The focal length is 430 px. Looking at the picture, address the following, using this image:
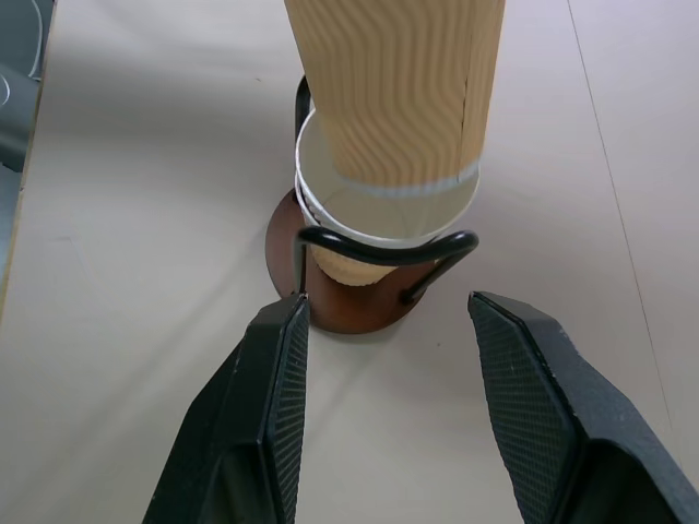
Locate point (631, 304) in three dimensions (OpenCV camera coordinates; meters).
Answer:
(0.185, 0.027, 0.273)

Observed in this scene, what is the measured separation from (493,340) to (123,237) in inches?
8.73

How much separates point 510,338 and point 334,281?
0.560 feet

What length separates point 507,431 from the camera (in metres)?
0.080

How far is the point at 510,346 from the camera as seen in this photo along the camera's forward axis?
7.8 cm

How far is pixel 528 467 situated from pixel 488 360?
0.080ft

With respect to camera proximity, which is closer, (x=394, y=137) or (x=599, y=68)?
(x=394, y=137)

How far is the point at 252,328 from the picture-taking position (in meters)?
0.078

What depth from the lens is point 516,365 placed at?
76mm

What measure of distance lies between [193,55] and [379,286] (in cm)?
20.0

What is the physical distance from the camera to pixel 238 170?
26.5 cm

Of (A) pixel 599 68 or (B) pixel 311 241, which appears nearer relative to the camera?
(B) pixel 311 241

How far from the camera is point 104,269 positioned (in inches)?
9.33

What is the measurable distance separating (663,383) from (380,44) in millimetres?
275

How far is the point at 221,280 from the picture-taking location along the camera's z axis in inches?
9.60

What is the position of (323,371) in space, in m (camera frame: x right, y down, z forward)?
(-0.011, 0.060, 0.236)

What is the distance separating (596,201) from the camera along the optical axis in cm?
29.3

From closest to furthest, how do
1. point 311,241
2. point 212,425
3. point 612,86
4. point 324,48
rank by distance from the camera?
point 212,425 < point 324,48 < point 311,241 < point 612,86

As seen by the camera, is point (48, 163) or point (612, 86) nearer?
point (48, 163)

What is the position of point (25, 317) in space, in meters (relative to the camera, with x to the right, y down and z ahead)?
(-0.168, 0.029, 0.225)

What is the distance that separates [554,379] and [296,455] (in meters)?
0.045

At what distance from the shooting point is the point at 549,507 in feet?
0.211

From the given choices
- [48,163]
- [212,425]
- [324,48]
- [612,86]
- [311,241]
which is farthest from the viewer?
[612,86]
